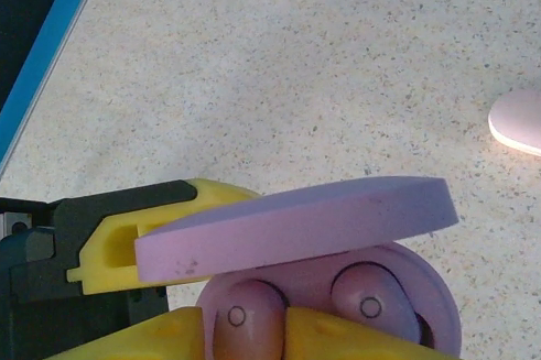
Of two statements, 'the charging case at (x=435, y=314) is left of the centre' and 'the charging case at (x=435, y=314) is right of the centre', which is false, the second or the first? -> the first
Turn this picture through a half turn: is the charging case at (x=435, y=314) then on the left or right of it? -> left
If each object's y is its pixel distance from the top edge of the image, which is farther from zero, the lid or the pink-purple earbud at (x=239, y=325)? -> the pink-purple earbud
